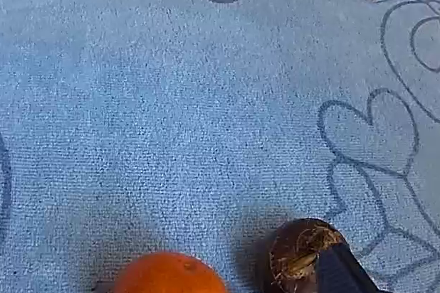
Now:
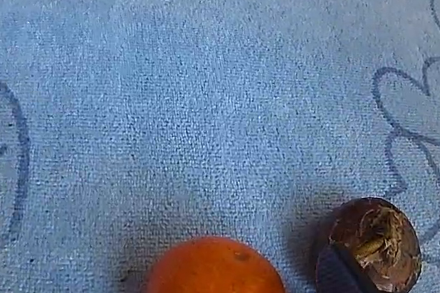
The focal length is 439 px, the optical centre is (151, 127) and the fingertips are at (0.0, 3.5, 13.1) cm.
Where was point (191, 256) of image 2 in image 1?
[147, 267]
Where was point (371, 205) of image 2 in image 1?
[307, 225]
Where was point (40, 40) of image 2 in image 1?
[19, 80]
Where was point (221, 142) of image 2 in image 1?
[177, 171]
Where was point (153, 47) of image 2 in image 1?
[119, 86]
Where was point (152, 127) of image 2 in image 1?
[117, 158]
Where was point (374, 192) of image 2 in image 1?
[315, 213]
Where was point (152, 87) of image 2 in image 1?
[118, 122]
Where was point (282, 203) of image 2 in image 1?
[230, 224]
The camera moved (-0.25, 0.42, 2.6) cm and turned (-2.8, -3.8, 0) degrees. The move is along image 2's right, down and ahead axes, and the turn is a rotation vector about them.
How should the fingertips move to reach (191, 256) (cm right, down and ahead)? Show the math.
Match in image 1: (147, 267)
Lens distortion: too large to triangulate
Estimated depth ≈ 11.6 cm
Right of the camera = (x − centre x) × depth / focal length = (191 − 151) × 11.6 / 439 = 1.1 cm
Down from the camera = (y − centre y) × depth / focal length = (256 − 127) × 11.6 / 439 = 3.4 cm
Offset = (right, down, depth) − fingertips = (1.1, 3.4, 11.6) − (0.0, 3.5, 13.1) = (1.1, -0.1, -1.5) cm
If I closed now, would that point be between the fingertips? yes
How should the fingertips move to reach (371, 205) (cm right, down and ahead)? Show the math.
Match in image 1: (307, 225)
Lens distortion: too large to triangulate
Estimated depth ≈ 13.8 cm
Right of the camera ≈ 7.7 cm
Down from the camera ≈ 2.7 cm
Offset = (right, down, depth) − fingertips = (7.7, 2.7, 13.8) − (0.0, 3.5, 13.1) = (7.7, -0.8, 0.7) cm
If I closed now, would that point be between the fingertips? no
